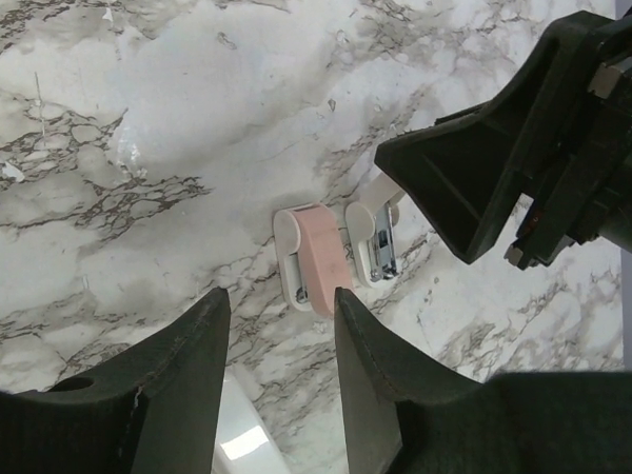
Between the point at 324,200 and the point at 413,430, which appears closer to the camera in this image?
the point at 413,430

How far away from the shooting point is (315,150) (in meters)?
0.29

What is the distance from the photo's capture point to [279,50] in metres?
0.27

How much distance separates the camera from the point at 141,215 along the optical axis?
0.23m

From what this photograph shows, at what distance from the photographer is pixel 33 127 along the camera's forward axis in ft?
0.65

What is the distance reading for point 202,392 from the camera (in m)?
0.10

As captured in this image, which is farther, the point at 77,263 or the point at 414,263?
the point at 414,263

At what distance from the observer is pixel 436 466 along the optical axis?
5.1cm

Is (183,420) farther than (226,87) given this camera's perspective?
No

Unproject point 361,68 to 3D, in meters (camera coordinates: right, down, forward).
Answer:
(0.031, -0.114, 0.311)

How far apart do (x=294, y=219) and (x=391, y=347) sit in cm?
16.7

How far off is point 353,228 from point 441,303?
0.12 metres

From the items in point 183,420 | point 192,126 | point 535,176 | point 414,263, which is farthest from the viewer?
point 414,263

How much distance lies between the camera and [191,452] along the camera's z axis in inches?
3.55

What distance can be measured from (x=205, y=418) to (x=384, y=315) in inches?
9.69

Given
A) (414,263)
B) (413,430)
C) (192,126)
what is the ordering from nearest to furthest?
(413,430)
(192,126)
(414,263)

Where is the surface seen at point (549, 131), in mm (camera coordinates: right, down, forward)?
(78, -35, 154)

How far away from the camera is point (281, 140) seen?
275mm

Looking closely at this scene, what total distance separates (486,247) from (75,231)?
0.19 metres

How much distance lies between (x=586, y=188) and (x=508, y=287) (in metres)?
0.30

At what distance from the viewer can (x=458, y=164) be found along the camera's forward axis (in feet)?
0.67

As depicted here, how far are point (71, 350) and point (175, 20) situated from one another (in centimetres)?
17.2

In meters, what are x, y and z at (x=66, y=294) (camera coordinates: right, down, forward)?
(-0.116, 0.027, 0.208)
